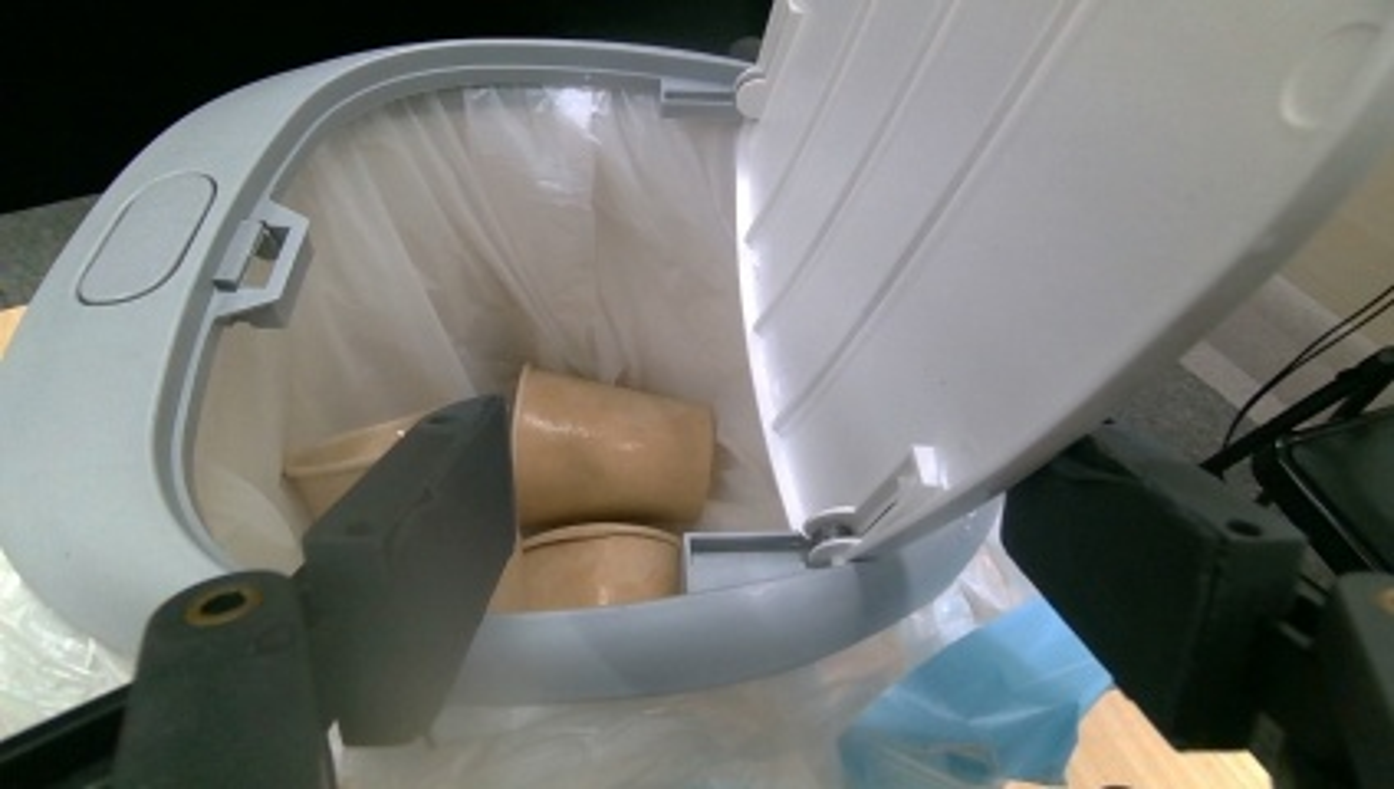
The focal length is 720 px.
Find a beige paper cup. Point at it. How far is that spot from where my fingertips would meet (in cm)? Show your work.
Where the fingertips would meet: pixel (751, 449), depth ~ 11.2 cm
Beige paper cup: pixel (613, 442), depth ~ 27.7 cm
Forward = object depth - fingertip depth = 27.7 - 11.2 = 16.5 cm
Right of the fingertips ~ -4.0 cm
Down from the fingertips ~ 0.9 cm
Distance = sqrt(forward**2 + right**2 + down**2) = sqrt(16.5**2 + (-4.0)**2 + 0.9**2) = 17.0 cm
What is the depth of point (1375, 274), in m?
1.128
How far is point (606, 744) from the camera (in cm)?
12.2
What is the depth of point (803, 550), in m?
0.112
